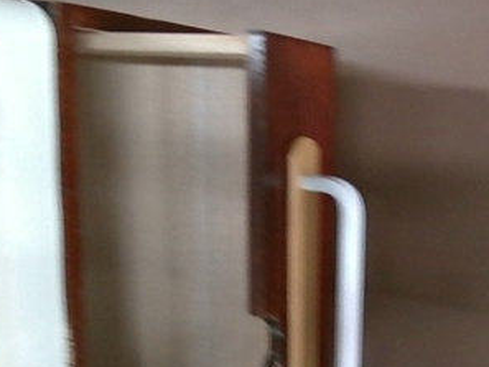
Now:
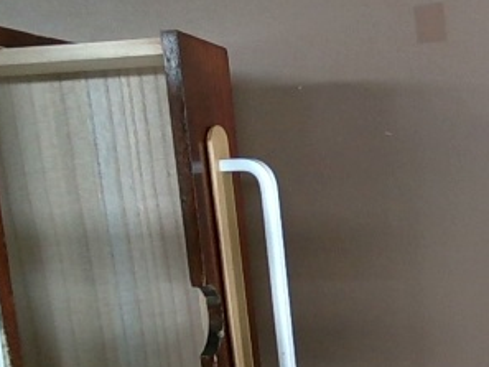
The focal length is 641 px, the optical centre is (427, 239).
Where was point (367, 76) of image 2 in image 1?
out of view
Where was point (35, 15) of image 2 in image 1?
out of view
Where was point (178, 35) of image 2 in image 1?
[267, 36]
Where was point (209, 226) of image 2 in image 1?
[278, 251]
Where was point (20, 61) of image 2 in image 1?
[118, 47]
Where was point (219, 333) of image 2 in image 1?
[276, 365]
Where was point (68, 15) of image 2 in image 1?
out of view
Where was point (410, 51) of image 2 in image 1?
out of view
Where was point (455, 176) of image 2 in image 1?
out of view
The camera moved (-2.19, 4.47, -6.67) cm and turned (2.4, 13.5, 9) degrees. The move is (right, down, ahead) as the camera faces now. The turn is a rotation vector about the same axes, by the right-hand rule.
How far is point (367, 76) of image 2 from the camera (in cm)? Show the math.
Same point in image 1: out of view, so can't triangulate
Depth: about 51.1 cm
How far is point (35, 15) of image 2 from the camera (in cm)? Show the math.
Same point in image 1: out of view, so can't triangulate
Depth: about 52.1 cm
